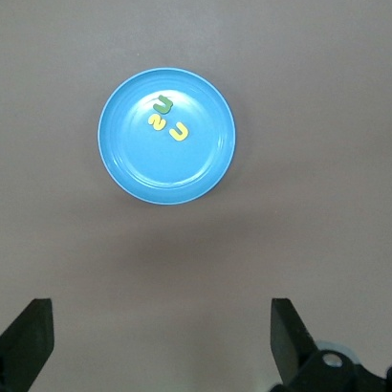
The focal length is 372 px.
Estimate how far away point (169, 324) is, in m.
0.61
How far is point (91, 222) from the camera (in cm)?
57.6
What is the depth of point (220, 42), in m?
0.54
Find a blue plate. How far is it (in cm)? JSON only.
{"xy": [164, 172], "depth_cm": 55.9}
